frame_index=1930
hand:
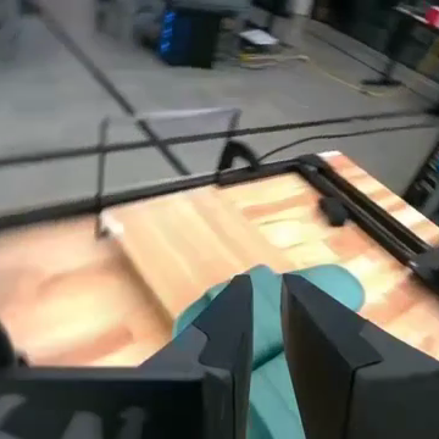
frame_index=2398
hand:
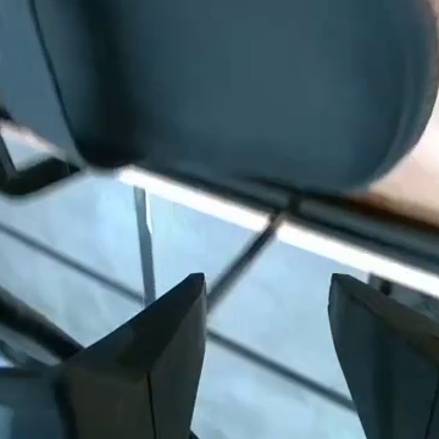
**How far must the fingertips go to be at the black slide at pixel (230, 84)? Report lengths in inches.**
~2.8 inches.

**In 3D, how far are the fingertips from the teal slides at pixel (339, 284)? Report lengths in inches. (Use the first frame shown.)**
~16.3 inches.

